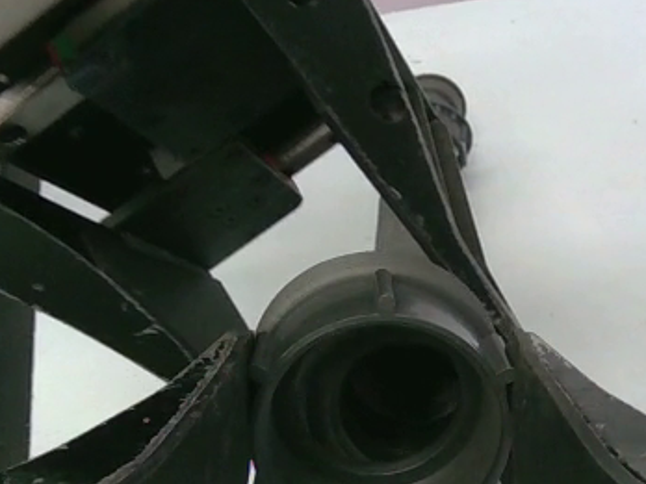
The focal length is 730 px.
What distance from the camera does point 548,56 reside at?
65.9 centimetres

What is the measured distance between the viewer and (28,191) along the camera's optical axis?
0.575 ft

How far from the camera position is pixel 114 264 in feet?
0.615

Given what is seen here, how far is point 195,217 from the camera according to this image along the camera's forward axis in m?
0.209

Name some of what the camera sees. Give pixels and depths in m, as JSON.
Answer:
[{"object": "short black threaded fitting", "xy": [381, 410], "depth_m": 0.171}]

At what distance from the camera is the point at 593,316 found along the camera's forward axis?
0.423 meters

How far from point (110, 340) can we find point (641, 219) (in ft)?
1.334

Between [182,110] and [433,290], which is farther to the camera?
[182,110]

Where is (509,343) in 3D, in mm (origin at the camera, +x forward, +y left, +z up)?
(146, -38, -21)

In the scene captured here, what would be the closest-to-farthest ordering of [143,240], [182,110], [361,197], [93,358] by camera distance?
[182,110], [143,240], [93,358], [361,197]

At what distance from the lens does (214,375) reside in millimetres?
116

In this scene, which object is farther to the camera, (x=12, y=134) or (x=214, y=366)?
(x=12, y=134)

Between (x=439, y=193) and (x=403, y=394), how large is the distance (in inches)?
1.97

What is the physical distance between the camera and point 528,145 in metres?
0.559

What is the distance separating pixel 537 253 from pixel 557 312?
54mm

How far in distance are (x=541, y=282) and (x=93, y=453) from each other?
0.397 metres

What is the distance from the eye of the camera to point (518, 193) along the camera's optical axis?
1.688 feet

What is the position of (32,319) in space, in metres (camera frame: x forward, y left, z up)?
(0.471, 0.185, -0.049)
